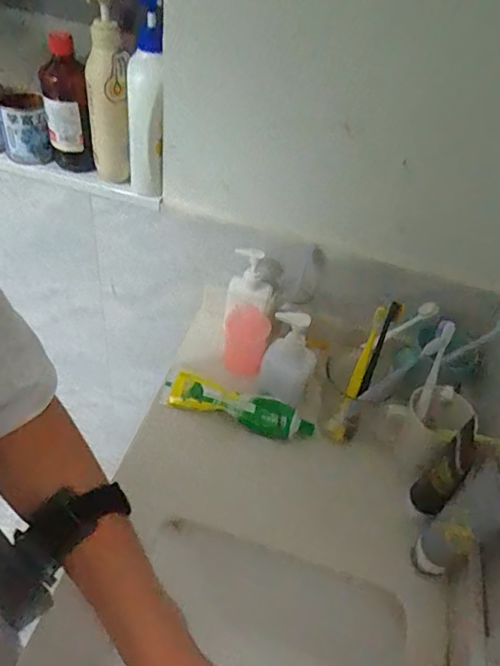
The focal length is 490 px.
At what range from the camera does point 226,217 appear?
2.260ft

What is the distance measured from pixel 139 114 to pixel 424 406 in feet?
1.675

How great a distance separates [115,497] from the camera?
0.368 m

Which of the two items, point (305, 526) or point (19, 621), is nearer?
point (19, 621)

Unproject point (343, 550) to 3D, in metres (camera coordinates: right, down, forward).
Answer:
(0.103, 0.239, 0.553)

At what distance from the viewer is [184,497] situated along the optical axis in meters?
0.579

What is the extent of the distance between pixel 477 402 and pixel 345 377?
16.9cm

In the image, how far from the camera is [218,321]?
80.2 centimetres

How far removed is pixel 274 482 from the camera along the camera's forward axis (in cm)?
59.8

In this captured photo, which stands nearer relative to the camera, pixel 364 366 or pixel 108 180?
pixel 364 366

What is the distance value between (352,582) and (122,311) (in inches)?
21.93

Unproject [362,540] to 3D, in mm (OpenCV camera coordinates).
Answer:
(125, 230, 557)

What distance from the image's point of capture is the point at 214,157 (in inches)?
24.48

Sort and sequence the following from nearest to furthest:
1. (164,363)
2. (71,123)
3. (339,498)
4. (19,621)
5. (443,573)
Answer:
(19,621), (443,573), (339,498), (71,123), (164,363)

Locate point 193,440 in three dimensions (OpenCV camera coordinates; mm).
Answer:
(-72, 136, 627)

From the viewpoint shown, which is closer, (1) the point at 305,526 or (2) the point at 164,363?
(1) the point at 305,526

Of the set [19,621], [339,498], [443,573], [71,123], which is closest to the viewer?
[19,621]

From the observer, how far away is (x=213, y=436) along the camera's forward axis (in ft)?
2.074

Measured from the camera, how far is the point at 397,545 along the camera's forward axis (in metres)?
0.553

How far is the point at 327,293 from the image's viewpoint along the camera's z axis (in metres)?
0.733

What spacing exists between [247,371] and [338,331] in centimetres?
16.3

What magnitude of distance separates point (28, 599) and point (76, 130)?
0.566 m

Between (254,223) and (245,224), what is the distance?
0.049ft
